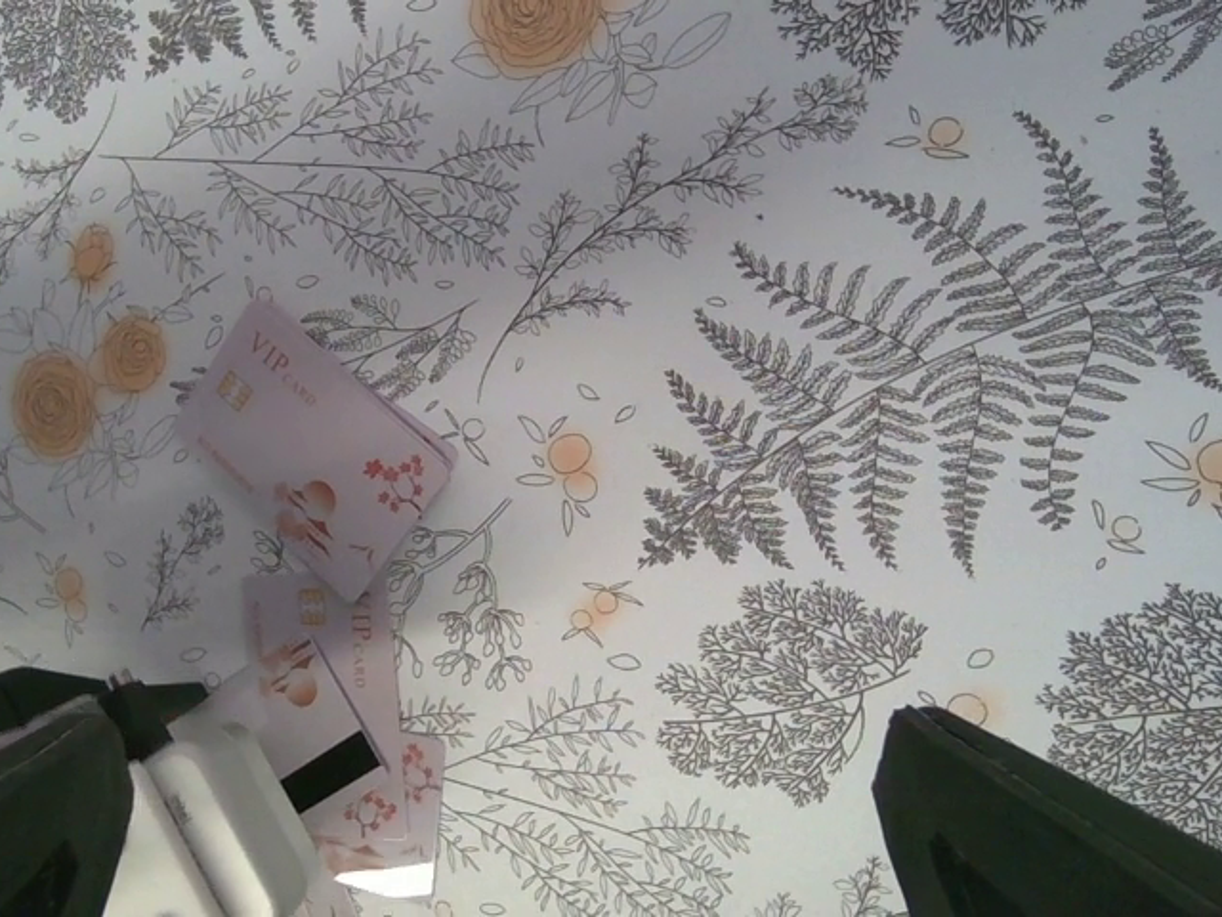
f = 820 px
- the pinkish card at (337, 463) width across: 54 mm
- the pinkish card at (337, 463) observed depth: 259 mm
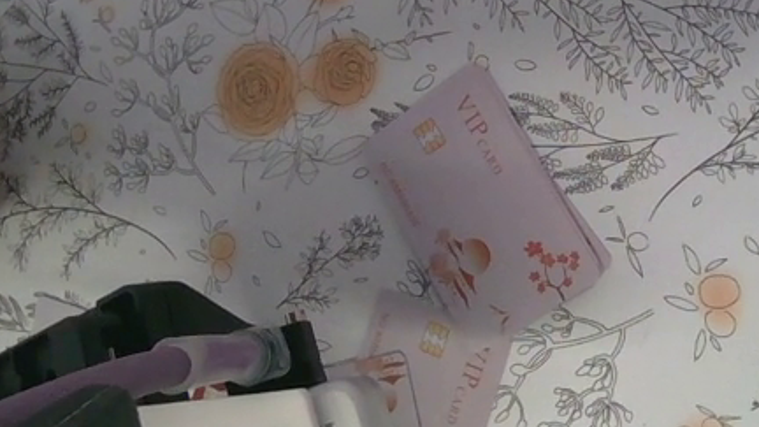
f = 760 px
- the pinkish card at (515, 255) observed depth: 264 mm
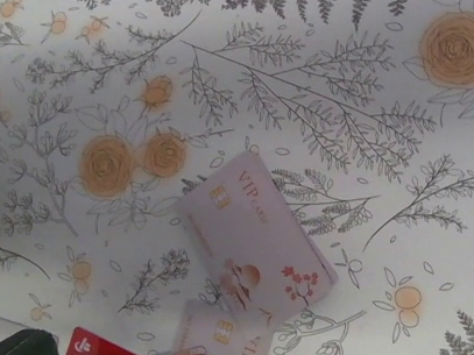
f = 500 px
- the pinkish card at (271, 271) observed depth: 267 mm
